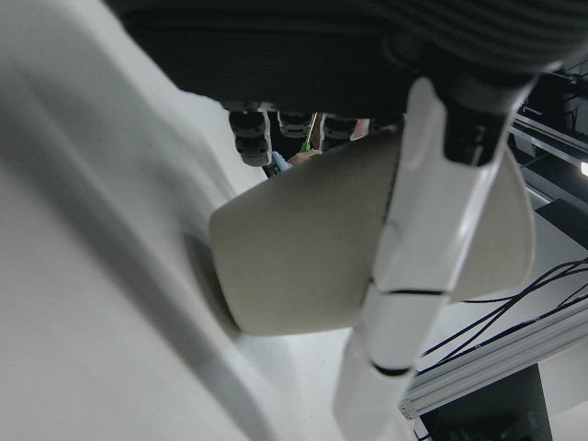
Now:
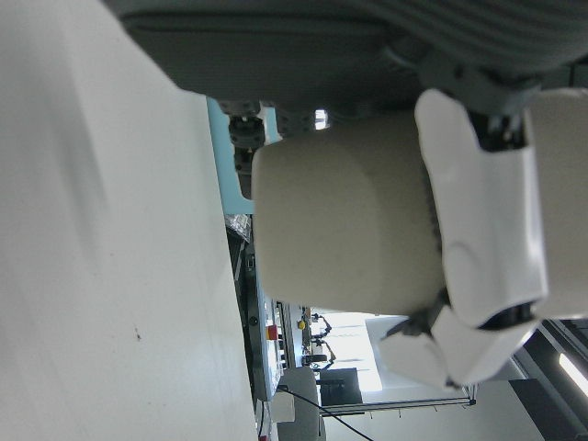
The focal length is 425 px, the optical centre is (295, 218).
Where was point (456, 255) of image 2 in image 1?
moved
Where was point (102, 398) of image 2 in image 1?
[235, 339]
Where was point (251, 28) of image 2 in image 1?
on the gripper
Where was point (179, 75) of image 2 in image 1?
on the gripper
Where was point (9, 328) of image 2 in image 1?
[50, 256]
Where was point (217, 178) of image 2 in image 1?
hidden
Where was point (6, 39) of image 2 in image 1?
out of view
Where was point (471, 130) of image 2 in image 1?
moved
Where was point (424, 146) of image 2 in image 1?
moved
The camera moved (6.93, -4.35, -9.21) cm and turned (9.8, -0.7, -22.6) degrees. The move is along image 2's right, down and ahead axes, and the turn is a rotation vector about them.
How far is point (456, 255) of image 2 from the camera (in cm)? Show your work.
Match in image 1: it moved, so can't triangulate
Estimated depth ≈ 8.1 cm
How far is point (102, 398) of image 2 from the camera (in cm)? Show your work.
Match in image 1: (235, 339)
Lens distortion: small
Corrected for the turn = (235, 339) rotated by (-9.8, 0.7, 22.6) degrees = (178, 386)
Shift in x = 178 − 102 = 76 px
Pixels from centre = 178 − 295 = -117 px
Depth = (focal length × move right − pixels from centre × move ahead) ÷ shift = (425 × 6.93 − (-117) × (-9.21)) ÷ 76 = (2945.25 − 1077.57) ÷ 76 = 1867.68 ÷ 76 = 24.6 cm
